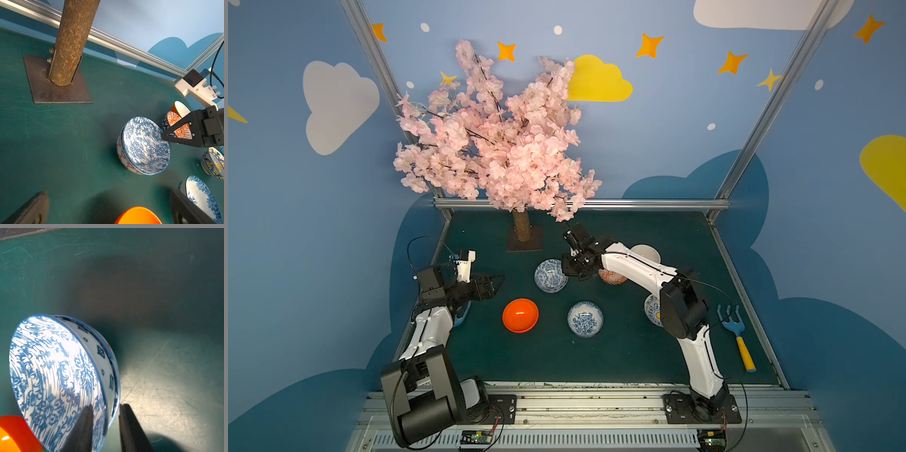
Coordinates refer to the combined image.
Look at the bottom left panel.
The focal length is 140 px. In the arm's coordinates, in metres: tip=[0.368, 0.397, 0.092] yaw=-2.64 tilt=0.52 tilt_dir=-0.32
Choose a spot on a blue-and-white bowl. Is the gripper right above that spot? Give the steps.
Blue-and-white bowl: pixel (54, 377)
Spot straight below the gripper: (109, 418)
Gap right in the picture ≈ -0.077 m
Gap up in the picture ≈ 0.003 m
Picture right, in the arm's axes = (cos(yaw), sin(yaw)) = (cos(-2.64), sin(-2.64)) = (-0.877, -0.481)
Picture up, in the arm's axes = (-sin(yaw), cos(yaw)) = (0.481, -0.877)
Move = gap right × picture right + gap up × picture up = -0.077 × (-0.877, -0.481) + 0.003 × (0.481, -0.877) = (0.069, 0.034) m
New position = tip + move = (0.368, 0.397) + (0.069, 0.034) = (0.437, 0.431) m
Length of the move = √(0.069² + 0.034²) = 0.077 m
Lined up (within 0.02 m)? 0.077 ≥ 0.02, so no
